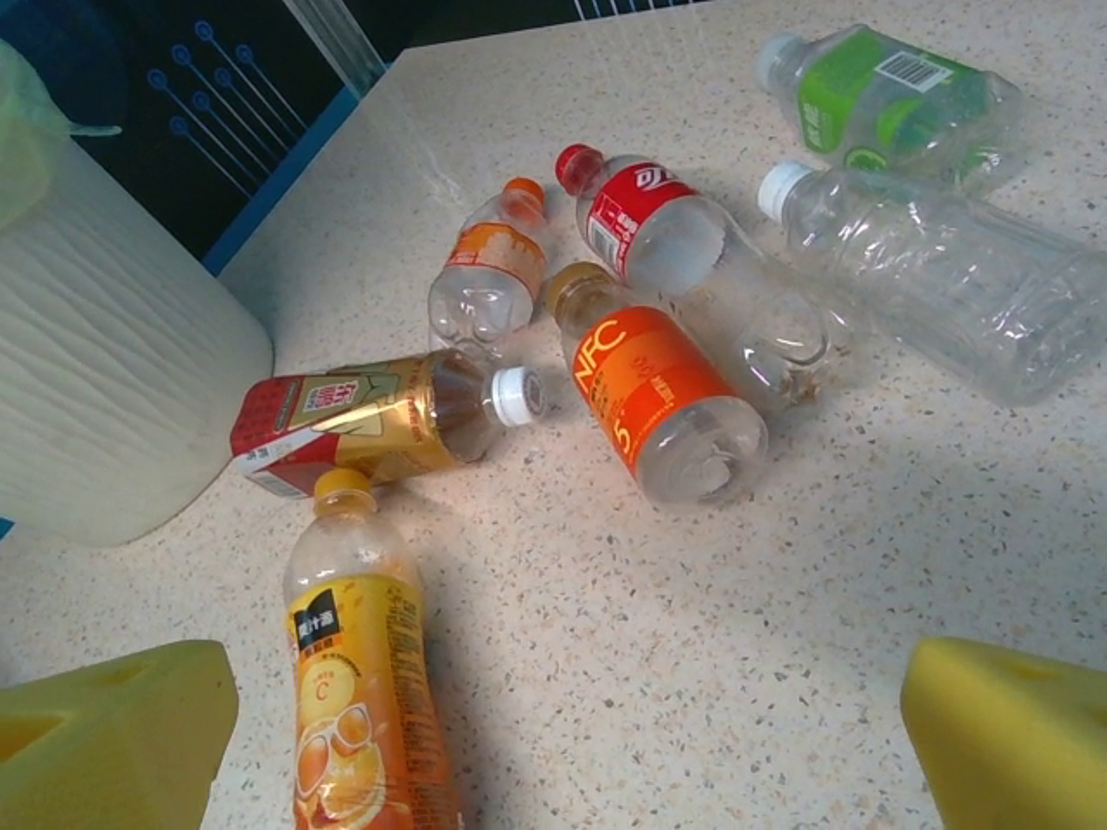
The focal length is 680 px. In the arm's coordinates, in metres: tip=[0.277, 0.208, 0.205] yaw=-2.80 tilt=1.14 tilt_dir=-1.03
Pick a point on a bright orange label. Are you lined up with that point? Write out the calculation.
Bright orange label: pixel (640, 370)
Where the gripper would land if lowered vertically: (790, 822)
Offset right in the image ≈ -0.020 m
Offset up in the image ≈ 0.162 m
Image right, in the arm's axes = (cos(yaw), sin(yaw)) = (cos(-2.80), sin(-2.80)) = (-0.942, -0.335)
Image up, in the arm's axes = (-sin(yaw), cos(yaw)) = (0.335, -0.942)
Move = offset right × image right + offset up × image up = -0.020 × (-0.942, -0.335) + 0.162 × (0.335, -0.942) = (0.073, -0.146) m
Target = tip + move = (0.277, 0.208) + (0.073, -0.146) = (0.350, 0.062) m
Length of the move = √(0.073² + (-0.146)²) = 0.163 m
Lined up (within 0.02 m)? 0.163 ≥ 0.02, so no
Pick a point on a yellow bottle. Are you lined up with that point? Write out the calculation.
Yellow bottle: pixel (371, 753)
Where the gripper would land if lowered vertically: (790, 822)
Offset right in the image ≈ -0.140 m
Offset up in the image ≈ 0.024 m
Image right, in the arm's axes = (cos(yaw), sin(yaw)) = (cos(-2.80), sin(-2.80)) = (-0.942, -0.335)
Image up, in the arm's axes = (-sin(yaw), cos(yaw)) = (0.335, -0.942)
Move = offset right × image right + offset up × image up = -0.140 × (-0.942, -0.335) + 0.024 × (0.335, -0.942) = (0.140, 0.024) m
Target = tip + move = (0.277, 0.208) + (0.140, 0.024) = (0.417, 0.232) m
Length of the move = √(0.140² + 0.024²) = 0.142 m
Lined up (within 0.02 m)? 0.142 ≥ 0.02, so no
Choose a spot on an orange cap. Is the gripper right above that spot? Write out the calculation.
Orange cap: pixel (528, 185)
Where the gripper would land if lowered vertically: (790, 822)
Offset right in the image ≈ -0.092 m
Offset up in the image ≈ 0.375 m
Image right, in the arm's axes = (cos(yaw), sin(yaw)) = (cos(-2.80), sin(-2.80)) = (-0.942, -0.335)
Image up, in the arm's axes = (-sin(yaw), cos(yaw)) = (0.335, -0.942)
Move = offset right × image right + offset up × image up = -0.092 × (-0.942, -0.335) + 0.375 × (0.335, -0.942) = (0.212, -0.322) m
Target = tip + move = (0.277, 0.208) + (0.212, -0.322) = (0.489, -0.114) m
Length of the move = √(0.212² + (-0.322)²) = 0.386 m
Lined up (within 0.02 m)? 0.386 ≥ 0.02, so no
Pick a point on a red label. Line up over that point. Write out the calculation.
Red label: pixel (640, 189)
Where the gripper would land if lowered vertically: (790, 822)
Offset right in the image ≈ -0.008 m
Offset up in the image ≈ 0.281 m
Image right, in the arm's axes = (cos(yaw), sin(yaw)) = (cos(-2.80), sin(-2.80)) = (-0.942, -0.335)
Image up, in the arm's axes = (-sin(yaw), cos(yaw)) = (0.335, -0.942)
Move = offset right × image right + offset up × image up = -0.008 × (-0.942, -0.335) + 0.281 × (0.335, -0.942) = (0.102, -0.262) m
Target = tip + move = (0.277, 0.208) + (0.102, -0.262) = (0.379, -0.054) m
Length of the move = √(0.102² + (-0.262)²) = 0.281 m
Lined up before moving (within 0.02 m)? 0.281 ≥ 0.02, so no
